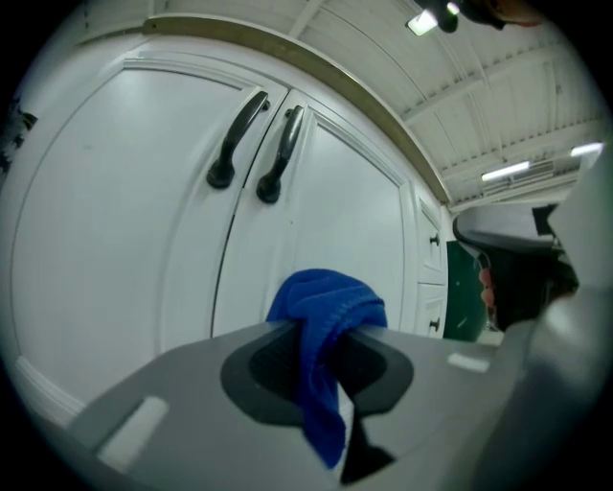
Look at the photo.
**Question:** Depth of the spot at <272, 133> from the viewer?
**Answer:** I'd say 0.113 metres.

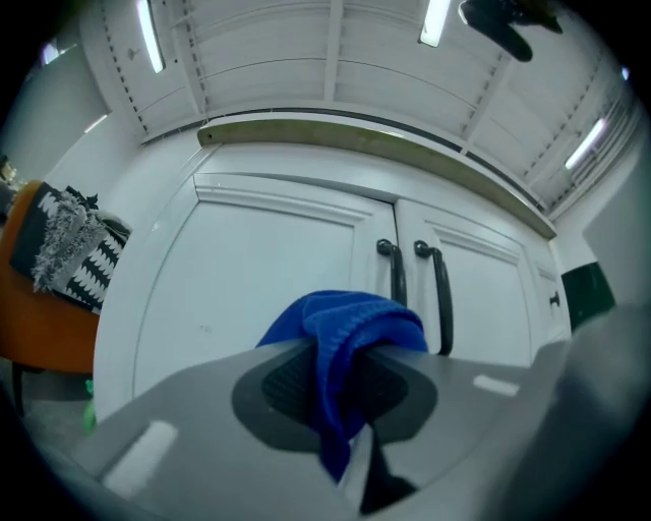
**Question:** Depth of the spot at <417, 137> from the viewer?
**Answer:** I'd say 0.192 metres.

